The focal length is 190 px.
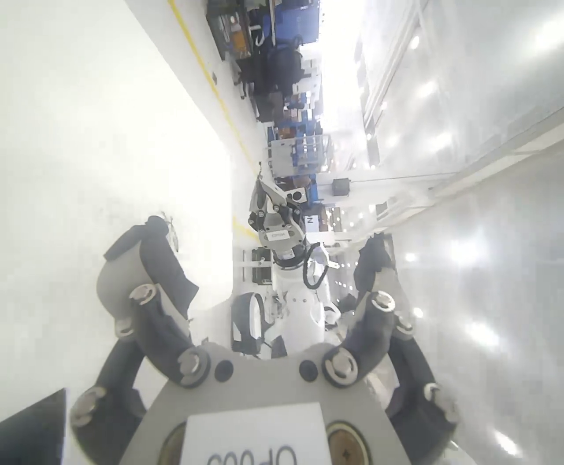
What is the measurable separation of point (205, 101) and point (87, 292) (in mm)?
2515

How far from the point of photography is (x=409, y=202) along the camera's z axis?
14.106 ft

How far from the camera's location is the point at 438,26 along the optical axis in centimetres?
326.6

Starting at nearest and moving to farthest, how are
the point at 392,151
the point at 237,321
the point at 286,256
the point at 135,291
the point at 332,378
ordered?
the point at 332,378, the point at 135,291, the point at 286,256, the point at 237,321, the point at 392,151

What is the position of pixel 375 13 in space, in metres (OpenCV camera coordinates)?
(2.294, -4.795, 4.336)

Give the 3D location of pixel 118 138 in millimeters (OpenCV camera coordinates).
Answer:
(-241, -146, 311)

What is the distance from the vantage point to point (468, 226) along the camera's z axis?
134.12 inches

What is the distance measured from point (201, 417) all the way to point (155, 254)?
0.220ft

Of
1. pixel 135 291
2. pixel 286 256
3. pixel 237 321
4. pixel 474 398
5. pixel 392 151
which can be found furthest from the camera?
pixel 392 151

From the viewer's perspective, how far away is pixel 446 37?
3164 mm

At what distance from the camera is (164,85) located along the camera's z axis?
1.413 ft

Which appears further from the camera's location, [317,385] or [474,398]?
[474,398]

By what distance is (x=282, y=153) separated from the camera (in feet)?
18.317

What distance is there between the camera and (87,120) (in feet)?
0.875

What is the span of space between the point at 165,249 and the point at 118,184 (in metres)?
0.287

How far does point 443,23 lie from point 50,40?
5.243 m

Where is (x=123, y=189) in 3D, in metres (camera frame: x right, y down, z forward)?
(-0.235, -0.067, 0.312)

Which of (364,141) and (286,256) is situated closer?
(286,256)

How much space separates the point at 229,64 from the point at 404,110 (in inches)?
163.09

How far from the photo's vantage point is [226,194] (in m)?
0.733

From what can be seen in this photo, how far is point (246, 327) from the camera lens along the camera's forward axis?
7.340ft

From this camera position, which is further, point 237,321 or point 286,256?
point 237,321

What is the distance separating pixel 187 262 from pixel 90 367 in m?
0.248
